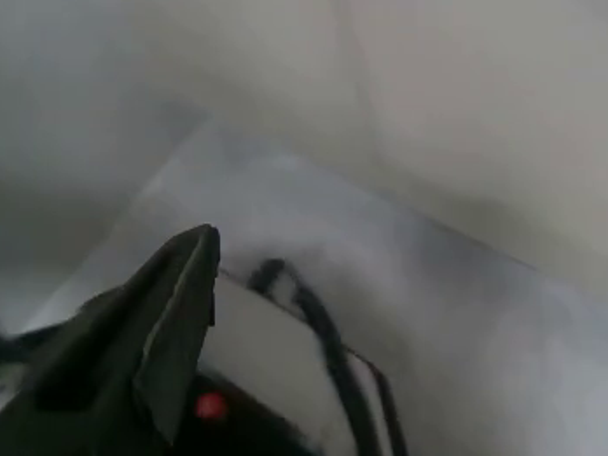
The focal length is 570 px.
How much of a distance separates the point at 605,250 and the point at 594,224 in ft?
0.124

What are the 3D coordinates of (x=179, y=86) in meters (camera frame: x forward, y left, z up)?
(0.749, 0.151, 0.175)

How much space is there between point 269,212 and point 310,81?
14.27 inches

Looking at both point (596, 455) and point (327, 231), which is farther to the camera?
point (327, 231)

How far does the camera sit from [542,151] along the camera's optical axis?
0.407m

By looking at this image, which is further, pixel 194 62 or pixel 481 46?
pixel 194 62

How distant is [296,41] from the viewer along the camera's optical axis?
1.618 ft

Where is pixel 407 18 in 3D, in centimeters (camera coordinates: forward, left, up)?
(38.4, -7.0, 14.1)

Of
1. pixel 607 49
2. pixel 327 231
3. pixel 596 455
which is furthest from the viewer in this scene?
pixel 327 231

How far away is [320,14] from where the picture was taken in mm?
442

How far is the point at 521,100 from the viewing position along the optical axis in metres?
0.377

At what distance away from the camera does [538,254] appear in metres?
0.543

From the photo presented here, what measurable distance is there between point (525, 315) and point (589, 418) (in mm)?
141

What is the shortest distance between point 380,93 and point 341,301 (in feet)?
1.201

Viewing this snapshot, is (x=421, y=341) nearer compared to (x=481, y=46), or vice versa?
(x=481, y=46)

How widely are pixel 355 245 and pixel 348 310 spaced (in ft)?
0.312

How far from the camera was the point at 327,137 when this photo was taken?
61.7 cm

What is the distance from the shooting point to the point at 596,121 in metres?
0.349

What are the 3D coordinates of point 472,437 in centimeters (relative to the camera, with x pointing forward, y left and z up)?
(65.7, -20.1, -25.2)

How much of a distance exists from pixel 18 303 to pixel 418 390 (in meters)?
0.629

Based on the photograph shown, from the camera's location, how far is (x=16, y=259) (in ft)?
2.969

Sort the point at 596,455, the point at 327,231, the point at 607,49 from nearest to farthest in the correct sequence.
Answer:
the point at 607,49 → the point at 596,455 → the point at 327,231

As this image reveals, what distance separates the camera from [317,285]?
0.797 m
